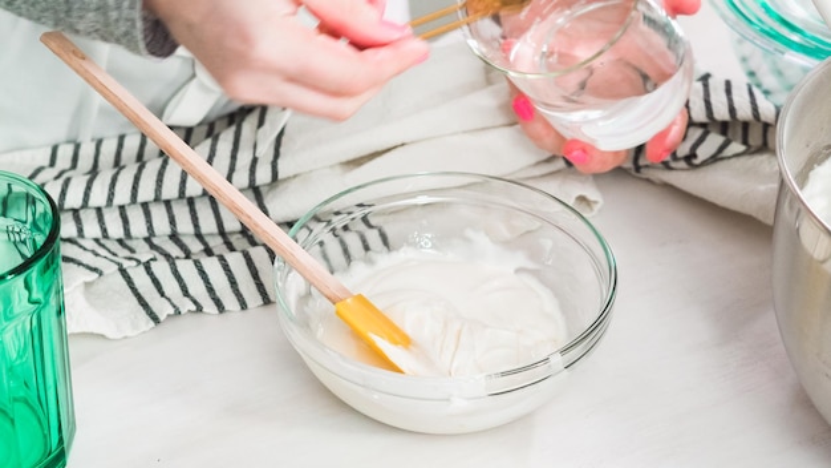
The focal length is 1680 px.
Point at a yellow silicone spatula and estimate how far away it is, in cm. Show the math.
Location: (235, 201)
Opposite edges: (44, 33), (400, 368)
Size in pixels = √((400 − 44)² + (368 − 33)²) = 489 px
True size ≈ 23.0 cm
Depth = focal length × true size ÷ size in pixels = 1680 × 23.0 ÷ 489 = 79.0 cm
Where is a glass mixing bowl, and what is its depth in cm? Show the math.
Location: (450, 232)
Opposite edges: (278, 298), (615, 287)
Size in pixels = √((615 − 278)² + (298 − 287)²) = 337 px
True size ≈ 17.0 cm
Depth = focal length × true size ÷ size in pixels = 1680 × 17.0 ÷ 337 = 84.7 cm
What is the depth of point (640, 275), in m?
0.881
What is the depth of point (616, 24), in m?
0.820
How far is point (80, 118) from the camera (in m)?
0.948
